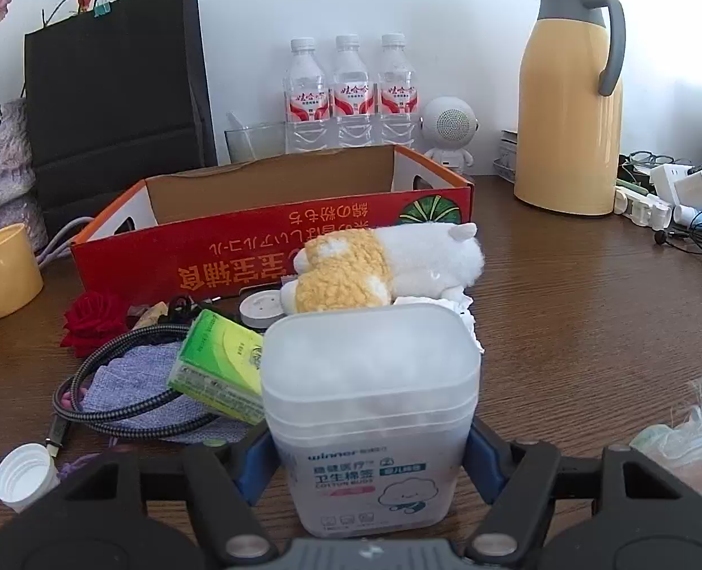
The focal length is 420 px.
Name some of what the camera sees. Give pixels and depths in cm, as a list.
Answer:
- brown wooden table (574, 326): 26.8 cm
- white label (354, 100): 54.4 cm
- yellow-and-white plush toy (386, 267): 25.7 cm
- green tissue packet (218, 364): 18.1 cm

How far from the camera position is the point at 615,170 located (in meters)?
0.458

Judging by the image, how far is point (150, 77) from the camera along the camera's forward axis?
439 mm

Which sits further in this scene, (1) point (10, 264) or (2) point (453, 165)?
(2) point (453, 165)

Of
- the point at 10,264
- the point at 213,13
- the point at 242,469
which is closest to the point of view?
the point at 242,469

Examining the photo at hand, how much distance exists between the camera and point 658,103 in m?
0.630

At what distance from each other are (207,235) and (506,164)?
50.5 cm

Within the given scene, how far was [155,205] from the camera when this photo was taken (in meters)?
0.497

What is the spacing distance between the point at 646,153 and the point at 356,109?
23.01 inches

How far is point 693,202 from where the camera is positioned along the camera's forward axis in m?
0.447

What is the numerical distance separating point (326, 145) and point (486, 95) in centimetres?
27.9

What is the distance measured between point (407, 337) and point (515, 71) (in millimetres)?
660

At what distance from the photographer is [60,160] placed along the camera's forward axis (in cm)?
46.1

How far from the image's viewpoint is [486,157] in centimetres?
66.1

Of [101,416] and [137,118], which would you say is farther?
[137,118]

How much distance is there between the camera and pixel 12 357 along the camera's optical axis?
10.92 inches

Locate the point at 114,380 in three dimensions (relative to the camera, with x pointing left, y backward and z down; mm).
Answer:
(139, -216, 53)

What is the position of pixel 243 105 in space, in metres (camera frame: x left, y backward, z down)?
(0.161, -0.579, -0.269)
